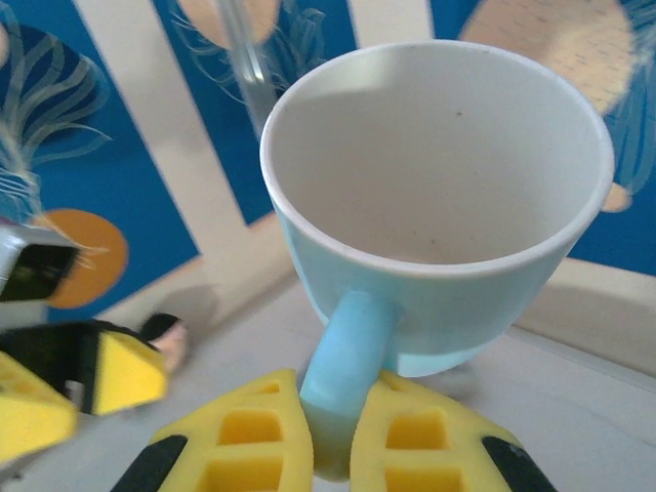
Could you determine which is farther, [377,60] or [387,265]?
[377,60]

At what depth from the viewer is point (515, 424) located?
1.507 ft

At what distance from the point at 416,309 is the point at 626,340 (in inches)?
21.40

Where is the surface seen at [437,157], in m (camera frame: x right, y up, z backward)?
(0.038, 0.031, -0.139)

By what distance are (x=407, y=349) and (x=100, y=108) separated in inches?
26.98

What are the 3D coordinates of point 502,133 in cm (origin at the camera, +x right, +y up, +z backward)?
(5.4, 3.4, -12.2)

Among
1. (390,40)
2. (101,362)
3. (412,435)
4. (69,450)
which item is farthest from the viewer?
(69,450)

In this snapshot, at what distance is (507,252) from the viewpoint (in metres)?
0.135

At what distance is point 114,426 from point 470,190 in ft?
2.271

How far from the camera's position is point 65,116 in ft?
1.958

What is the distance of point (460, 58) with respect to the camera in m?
0.117

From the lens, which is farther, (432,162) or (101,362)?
(101,362)

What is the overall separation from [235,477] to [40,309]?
265mm

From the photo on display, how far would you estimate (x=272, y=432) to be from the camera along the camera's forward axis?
0.232ft

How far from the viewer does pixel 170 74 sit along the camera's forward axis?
67.6cm

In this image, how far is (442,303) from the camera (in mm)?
82

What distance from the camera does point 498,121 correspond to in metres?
0.121
